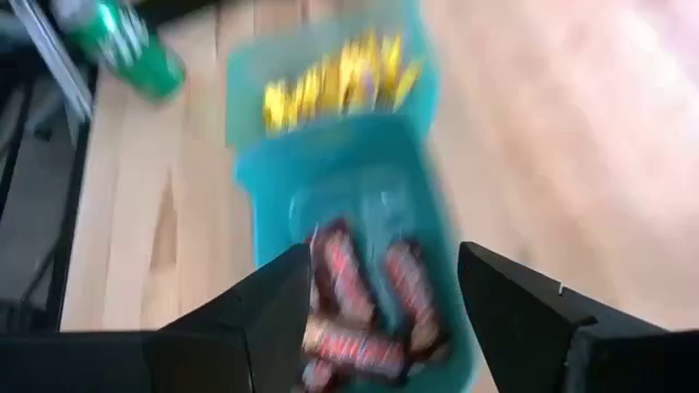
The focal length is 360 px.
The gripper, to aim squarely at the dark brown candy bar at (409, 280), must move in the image down.
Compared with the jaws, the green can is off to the left.
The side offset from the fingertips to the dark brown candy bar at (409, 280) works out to 30 millimeters right.
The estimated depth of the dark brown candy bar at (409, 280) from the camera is 271 millimeters.
